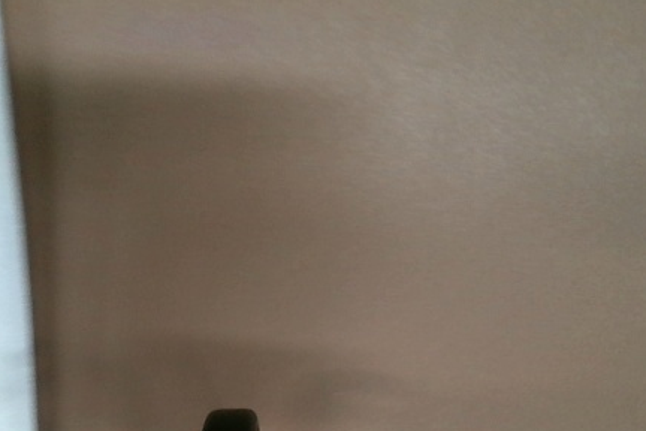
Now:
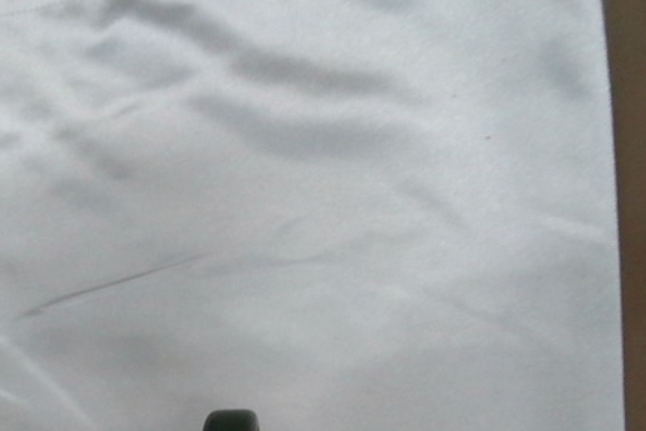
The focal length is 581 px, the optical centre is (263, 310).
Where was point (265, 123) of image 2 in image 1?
out of view
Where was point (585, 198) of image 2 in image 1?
out of view
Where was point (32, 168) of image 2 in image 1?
out of view
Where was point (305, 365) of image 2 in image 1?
out of view
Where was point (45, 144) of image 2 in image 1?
out of view
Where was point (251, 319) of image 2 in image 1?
out of view
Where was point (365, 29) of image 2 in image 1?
out of view
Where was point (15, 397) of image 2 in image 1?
out of view
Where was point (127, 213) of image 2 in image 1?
out of view
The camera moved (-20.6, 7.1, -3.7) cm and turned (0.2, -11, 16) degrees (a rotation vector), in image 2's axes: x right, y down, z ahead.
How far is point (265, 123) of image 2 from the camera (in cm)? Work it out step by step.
In image 1: out of view, so can't triangulate
Depth: about 27.3 cm
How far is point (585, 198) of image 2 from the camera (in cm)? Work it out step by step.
In image 1: out of view, so can't triangulate
Depth: about 26.7 cm
